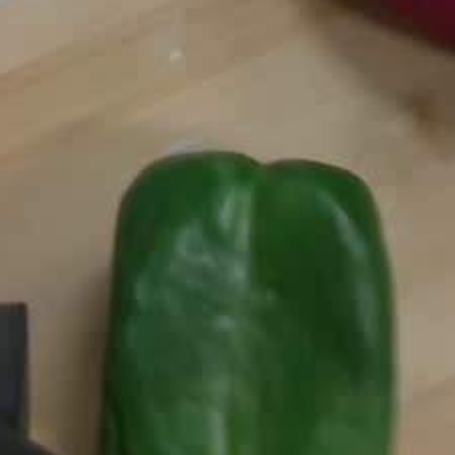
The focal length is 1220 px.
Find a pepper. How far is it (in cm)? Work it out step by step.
Pixel: (247, 375)
Endpoints: (109, 334), (393, 355)
Span in the image = √((393 − 109)² + (355 − 334)²) = 285 px
True span ≈ 6.0 cm
Depth = focal length × true span / span in the image = 1220 × 6.0 / 285 = 25.7 cm
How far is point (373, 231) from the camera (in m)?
0.267
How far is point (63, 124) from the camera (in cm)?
33.1
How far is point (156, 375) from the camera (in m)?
0.249
